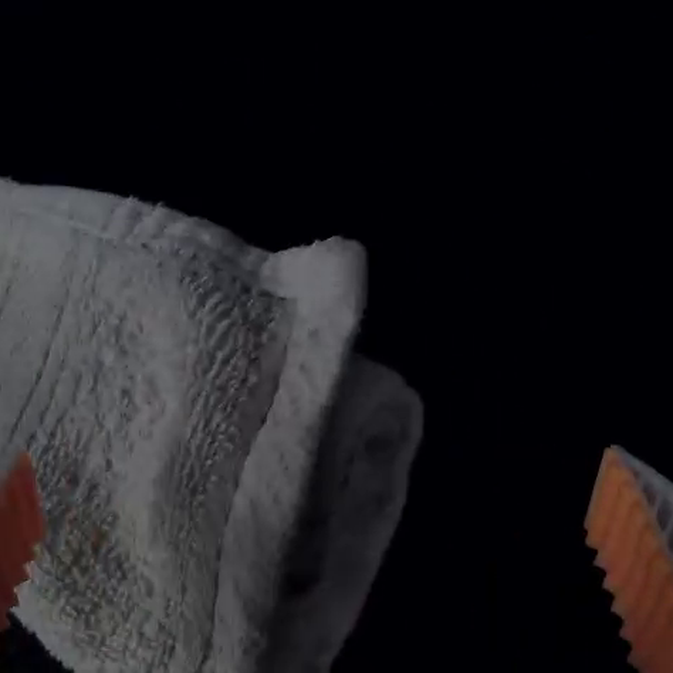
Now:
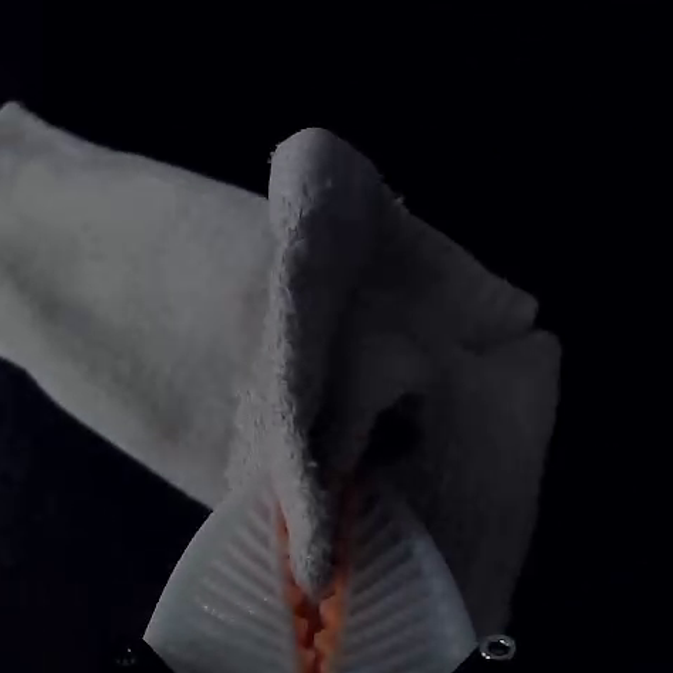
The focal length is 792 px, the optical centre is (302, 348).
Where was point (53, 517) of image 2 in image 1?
out of view
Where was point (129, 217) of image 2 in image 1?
out of view
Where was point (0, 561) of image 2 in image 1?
out of view
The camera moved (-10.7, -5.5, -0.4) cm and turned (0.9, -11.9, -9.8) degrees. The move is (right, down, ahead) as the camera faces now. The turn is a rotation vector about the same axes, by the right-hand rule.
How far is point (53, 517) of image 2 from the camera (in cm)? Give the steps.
In image 1: out of view, so can't triangulate
Depth by eye ≈ 29.2 cm
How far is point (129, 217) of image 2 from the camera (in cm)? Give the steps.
In image 1: out of view, so can't triangulate
Depth by eye ≈ 29.1 cm
